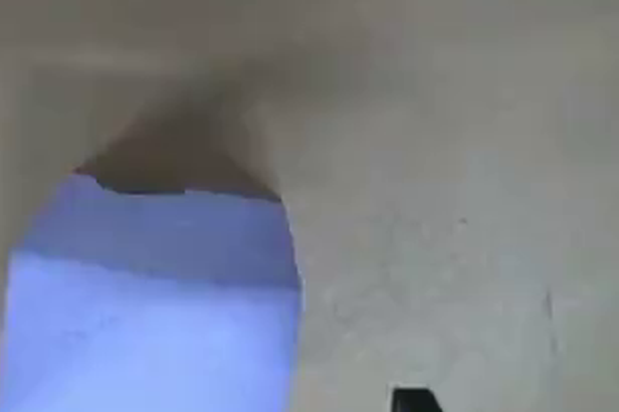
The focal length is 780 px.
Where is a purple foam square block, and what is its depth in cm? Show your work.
Position in the image: (153, 310)
Endpoints: (2, 341), (290, 379)
Apparent size = √((290 − 2)² + (379 − 341)²) = 290 px
Actual size ≈ 5.5 cm
Depth = focal length × actual size / apparent size = 780 × 5.5 / 290 = 14.8 cm
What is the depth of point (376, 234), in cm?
20.9
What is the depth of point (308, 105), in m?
0.203
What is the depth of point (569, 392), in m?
0.218
